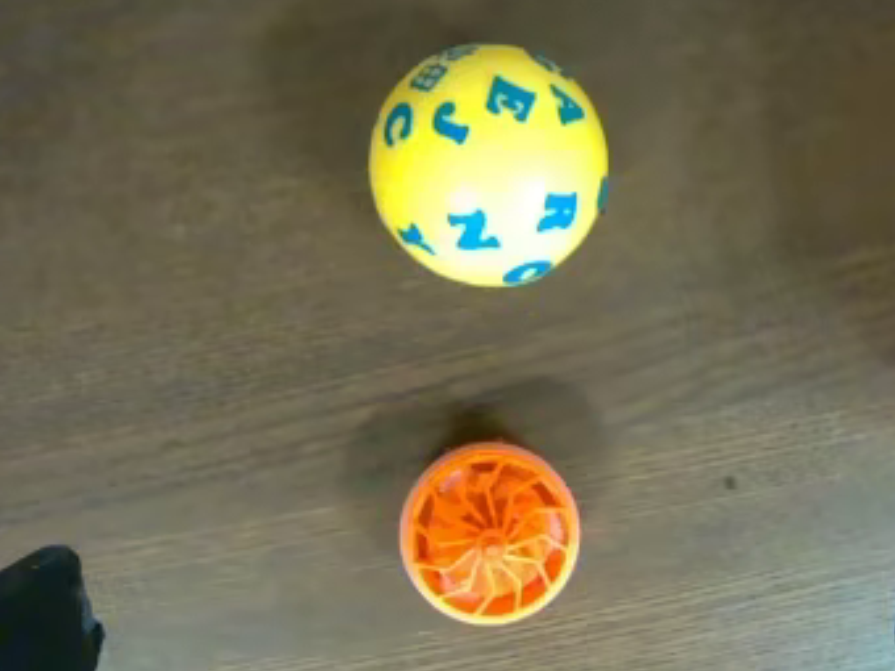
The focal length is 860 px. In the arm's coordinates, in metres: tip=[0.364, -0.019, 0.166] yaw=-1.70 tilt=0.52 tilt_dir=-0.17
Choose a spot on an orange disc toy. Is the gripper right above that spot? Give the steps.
Orange disc toy: pixel (490, 530)
Spot straight below the gripper: (490, 439)
Gap right in the image ≈ 0.000 m
Gap up in the image ≈ -0.024 m
Image right, in the arm's axes = (cos(yaw), sin(yaw)) = (cos(-1.70), sin(-1.70)) = (-0.129, -0.992)
Image up, in the arm's axes = (-sin(yaw), cos(yaw)) = (0.992, -0.129)
Move = gap right · image right + gap up · image up = 0.000 · (-0.129, -0.992) + (-0.024) · (0.992, -0.129) = (-0.024, 0.003) m
Goal = tip + move = (0.364, -0.019) + (-0.024, 0.003) = (0.340, -0.016) m
Length of the move = √((-0.024)² + 0.003²) = 0.024 m
Lined up (within 0.02 m)? 0.024 ≥ 0.02, so no
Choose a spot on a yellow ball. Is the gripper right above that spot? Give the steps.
Yellow ball: pixel (488, 161)
Spot straight below the gripper: (490, 439)
Gap right in the image ≈ -0.001 m
Gap up in the image ≈ 0.072 m
Image right, in the arm's axes = (cos(yaw), sin(yaw)) = (cos(-1.70), sin(-1.70)) = (-0.129, -0.992)
Image up, in the arm's axes = (-sin(yaw), cos(yaw)) = (0.992, -0.129)
Move = gap right · image right + gap up · image up = -0.001 · (-0.129, -0.992) + 0.072 · (0.992, -0.129) = (0.072, -0.008) m
Goal = tip + move = (0.364, -0.019) + (0.072, -0.008) = (0.436, -0.027) m
Length of the move = √(0.072² + (-0.008)²) = 0.072 m
Lined up (within 0.02 m)? 0.072 ≥ 0.02, so no
